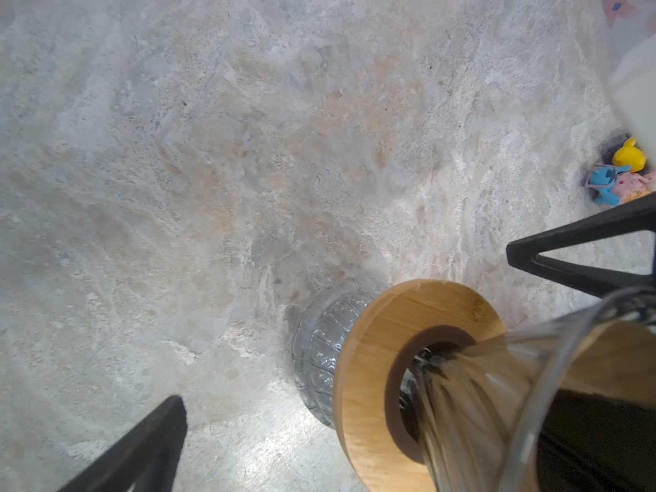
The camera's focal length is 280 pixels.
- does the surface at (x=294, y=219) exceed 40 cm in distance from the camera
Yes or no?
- no
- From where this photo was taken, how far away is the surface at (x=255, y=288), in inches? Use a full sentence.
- From where the picture was taken, the surface at (x=255, y=288) is about 8.2 in away.
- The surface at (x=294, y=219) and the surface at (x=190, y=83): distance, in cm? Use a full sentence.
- The surface at (x=294, y=219) and the surface at (x=190, y=83) sit about 11.8 cm from each other.
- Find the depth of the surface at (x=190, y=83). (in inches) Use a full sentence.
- From the viewpoint of this photo, the surface at (x=190, y=83) is 7.8 in away.
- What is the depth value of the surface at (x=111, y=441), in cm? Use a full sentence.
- The surface at (x=111, y=441) appears at a camera distance of 17.5 cm.
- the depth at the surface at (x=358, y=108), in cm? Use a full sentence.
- The camera is separated from the surface at (x=358, y=108) by 24.3 cm.
